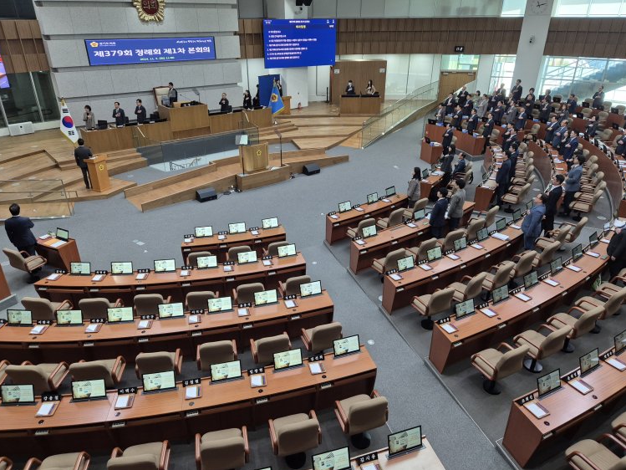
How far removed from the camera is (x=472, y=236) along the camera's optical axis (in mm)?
9412

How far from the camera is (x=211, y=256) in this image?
7996 millimetres

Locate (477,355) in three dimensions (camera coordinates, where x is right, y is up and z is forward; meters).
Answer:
(2.29, -1.67, 5.91)

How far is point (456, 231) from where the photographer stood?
8775mm

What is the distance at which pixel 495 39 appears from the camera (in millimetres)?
21651

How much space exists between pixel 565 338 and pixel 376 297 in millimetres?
3177

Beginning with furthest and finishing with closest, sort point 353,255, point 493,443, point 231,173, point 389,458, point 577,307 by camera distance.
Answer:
point 231,173 > point 353,255 > point 577,307 > point 493,443 > point 389,458

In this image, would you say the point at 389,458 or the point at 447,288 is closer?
the point at 389,458

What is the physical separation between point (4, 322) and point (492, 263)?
8.62m

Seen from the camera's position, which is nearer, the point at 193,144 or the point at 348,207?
the point at 348,207

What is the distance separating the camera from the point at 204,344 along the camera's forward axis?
19.5 ft

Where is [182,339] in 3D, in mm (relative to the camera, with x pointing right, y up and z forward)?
(-1935, -1558, 6324)

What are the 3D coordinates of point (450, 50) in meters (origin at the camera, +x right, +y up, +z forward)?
(7.24, 9.73, 22.49)

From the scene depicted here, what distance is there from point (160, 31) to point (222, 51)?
2695 mm

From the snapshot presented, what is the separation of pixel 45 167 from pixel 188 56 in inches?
290

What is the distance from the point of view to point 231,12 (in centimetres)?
1798

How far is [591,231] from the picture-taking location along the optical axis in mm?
10365

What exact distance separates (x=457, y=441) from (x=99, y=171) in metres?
11.4

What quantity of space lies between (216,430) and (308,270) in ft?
14.1

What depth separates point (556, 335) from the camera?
18.9 feet

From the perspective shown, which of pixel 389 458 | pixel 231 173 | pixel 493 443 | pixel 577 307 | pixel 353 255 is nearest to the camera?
pixel 389 458

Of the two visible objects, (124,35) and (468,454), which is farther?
(124,35)

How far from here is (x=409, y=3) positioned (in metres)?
22.4
